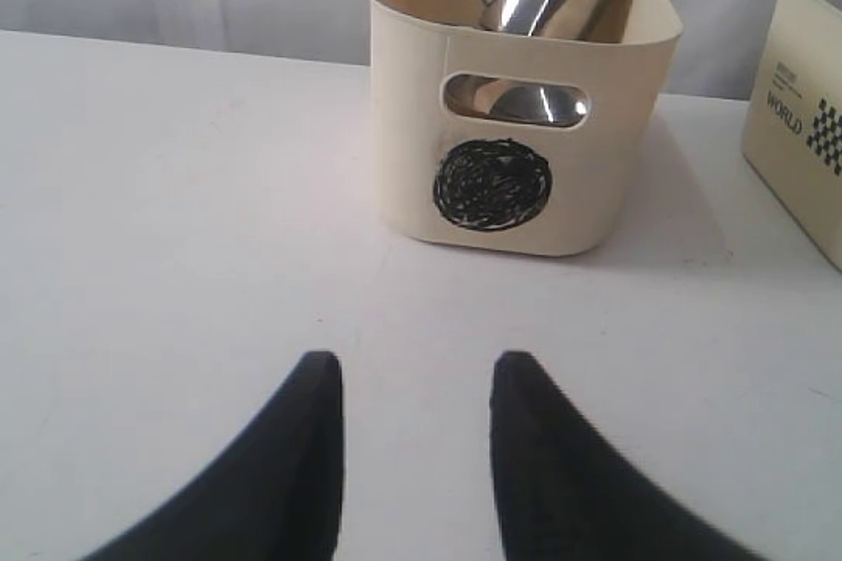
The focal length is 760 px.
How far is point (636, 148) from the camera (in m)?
0.44
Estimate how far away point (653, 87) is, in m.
0.41
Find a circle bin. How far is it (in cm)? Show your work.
Position in the image: (466, 181)
Endpoints: (371, 75), (652, 108)
Span in the image = √((652 − 371)² + (108 − 75)²) = 283 px
Real span ≈ 15.7 cm
Distance from the camera = focal length × real span / span in the image = 760 × 15.7 / 283 = 42.2 cm
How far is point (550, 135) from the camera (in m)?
0.42
